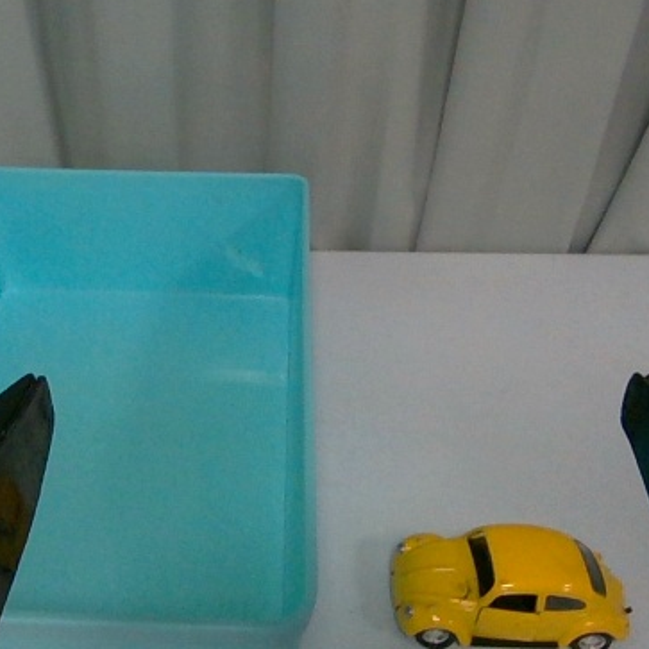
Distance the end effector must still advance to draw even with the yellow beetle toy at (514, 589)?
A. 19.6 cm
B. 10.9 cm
B.

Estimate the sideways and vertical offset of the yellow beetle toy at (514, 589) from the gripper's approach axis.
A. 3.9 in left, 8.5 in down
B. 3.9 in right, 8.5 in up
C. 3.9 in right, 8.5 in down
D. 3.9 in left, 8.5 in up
C.

